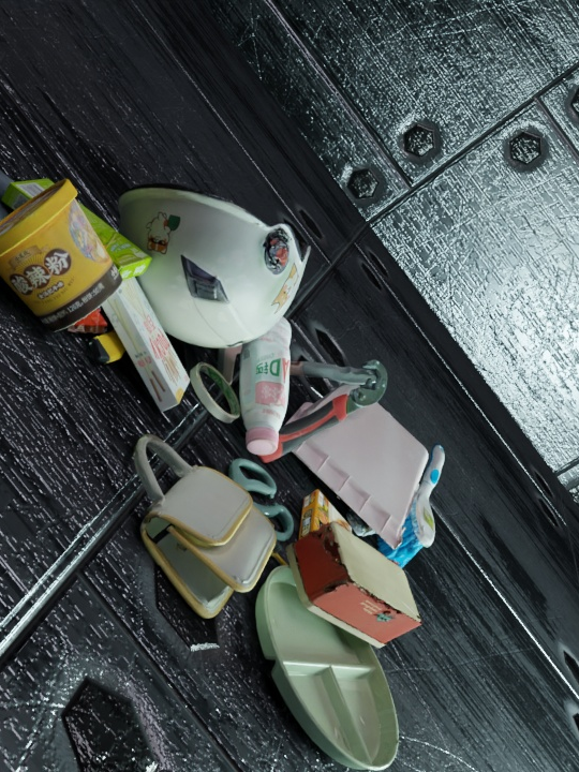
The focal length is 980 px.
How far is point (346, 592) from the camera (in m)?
1.067
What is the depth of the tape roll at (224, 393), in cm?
125.2
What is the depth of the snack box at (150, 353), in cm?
111.0
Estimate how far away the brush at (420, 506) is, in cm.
151.4
